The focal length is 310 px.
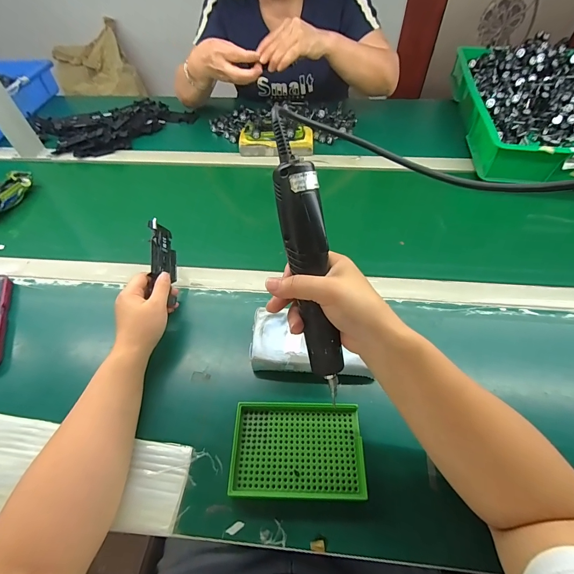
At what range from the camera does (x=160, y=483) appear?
33.4 cm

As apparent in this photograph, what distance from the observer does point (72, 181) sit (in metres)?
0.722

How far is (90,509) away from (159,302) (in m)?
0.219

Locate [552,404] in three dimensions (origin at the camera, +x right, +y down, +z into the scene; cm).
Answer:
(31.2, 13.8, 37.0)

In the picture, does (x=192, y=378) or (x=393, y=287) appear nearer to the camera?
(x=192, y=378)

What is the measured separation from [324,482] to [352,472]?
0.032 meters

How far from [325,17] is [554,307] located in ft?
2.520

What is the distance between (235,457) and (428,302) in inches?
12.92

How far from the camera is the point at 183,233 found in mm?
873

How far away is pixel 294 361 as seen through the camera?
38.5 cm

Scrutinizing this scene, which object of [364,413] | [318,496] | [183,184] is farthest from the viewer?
[183,184]

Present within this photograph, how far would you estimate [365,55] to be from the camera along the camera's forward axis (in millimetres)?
657

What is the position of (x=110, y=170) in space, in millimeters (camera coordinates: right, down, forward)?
(-432, -285, 771)

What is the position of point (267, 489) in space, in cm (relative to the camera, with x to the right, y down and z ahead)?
(-2.0, 20.6, 32.1)

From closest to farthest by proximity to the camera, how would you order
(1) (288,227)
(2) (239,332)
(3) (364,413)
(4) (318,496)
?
(1) (288,227)
(4) (318,496)
(3) (364,413)
(2) (239,332)

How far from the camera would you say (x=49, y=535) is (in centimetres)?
26.4

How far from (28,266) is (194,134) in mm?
489

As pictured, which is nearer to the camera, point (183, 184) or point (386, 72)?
point (386, 72)

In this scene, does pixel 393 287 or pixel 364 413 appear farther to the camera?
pixel 393 287

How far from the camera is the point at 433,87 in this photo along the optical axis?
1.418 meters

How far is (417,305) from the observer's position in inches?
17.94

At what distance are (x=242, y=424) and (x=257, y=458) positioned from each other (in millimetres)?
38

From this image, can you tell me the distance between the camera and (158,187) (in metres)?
0.818
